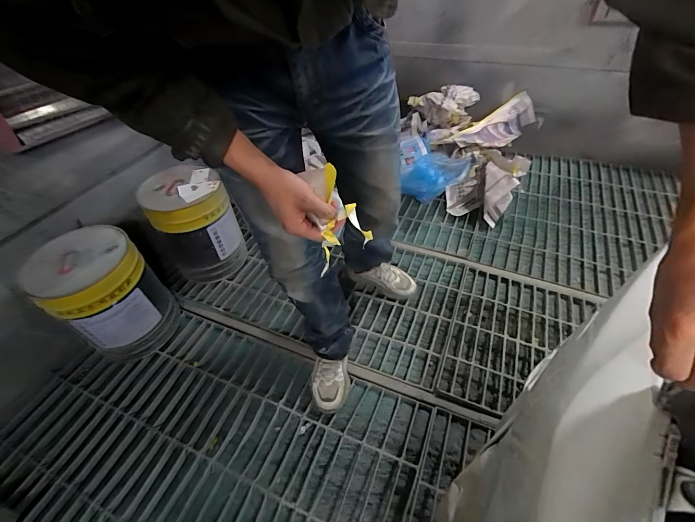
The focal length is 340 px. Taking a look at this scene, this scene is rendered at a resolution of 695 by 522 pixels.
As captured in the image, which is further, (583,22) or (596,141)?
(596,141)

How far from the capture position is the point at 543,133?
5.526 ft

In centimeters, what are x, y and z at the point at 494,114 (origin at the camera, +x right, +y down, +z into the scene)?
(69.1, -68.8, 158.0)

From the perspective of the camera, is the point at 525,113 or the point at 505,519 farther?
the point at 525,113

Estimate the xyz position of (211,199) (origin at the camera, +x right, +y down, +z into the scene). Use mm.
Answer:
(-416, -188, 1029)

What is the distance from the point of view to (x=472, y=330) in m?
1.079

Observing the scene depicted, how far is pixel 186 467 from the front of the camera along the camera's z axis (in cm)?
83.8

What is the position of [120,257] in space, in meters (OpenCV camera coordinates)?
(-0.598, -0.008, 0.885)

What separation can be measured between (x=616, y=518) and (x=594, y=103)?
6.303 ft

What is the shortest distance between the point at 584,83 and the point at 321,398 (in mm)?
1853

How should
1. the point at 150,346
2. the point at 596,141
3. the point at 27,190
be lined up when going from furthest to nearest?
1. the point at 596,141
2. the point at 150,346
3. the point at 27,190

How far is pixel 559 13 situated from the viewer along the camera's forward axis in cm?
133.6

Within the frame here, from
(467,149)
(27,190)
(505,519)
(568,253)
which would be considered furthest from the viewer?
(467,149)

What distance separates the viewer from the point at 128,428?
2.924 feet

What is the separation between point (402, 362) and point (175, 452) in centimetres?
64.3

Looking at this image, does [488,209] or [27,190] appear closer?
[27,190]

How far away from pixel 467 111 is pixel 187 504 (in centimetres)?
179.5

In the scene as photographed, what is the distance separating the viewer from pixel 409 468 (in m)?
0.820

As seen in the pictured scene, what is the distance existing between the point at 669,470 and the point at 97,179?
1.373 metres

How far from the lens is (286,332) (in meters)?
1.073

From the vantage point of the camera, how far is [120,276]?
87.0 cm

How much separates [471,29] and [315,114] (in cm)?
136.3

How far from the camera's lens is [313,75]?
19.06 inches
